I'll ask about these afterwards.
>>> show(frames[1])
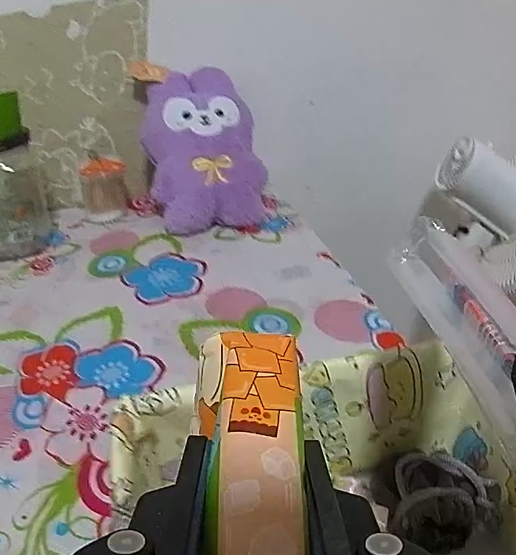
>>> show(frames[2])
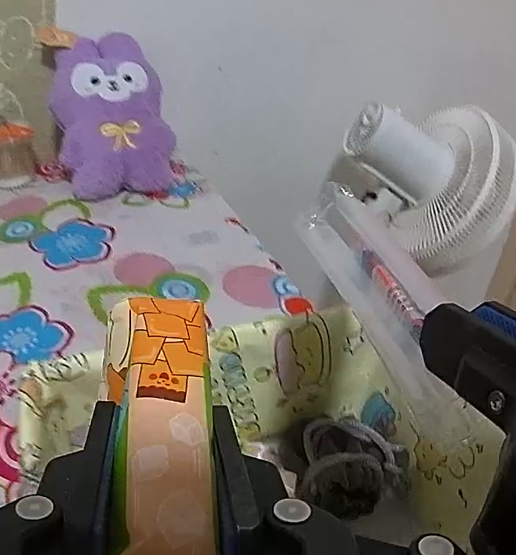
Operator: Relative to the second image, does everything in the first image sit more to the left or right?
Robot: Right
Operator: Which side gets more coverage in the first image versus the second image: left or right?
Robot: Left
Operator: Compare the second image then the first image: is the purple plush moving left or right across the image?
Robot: Right
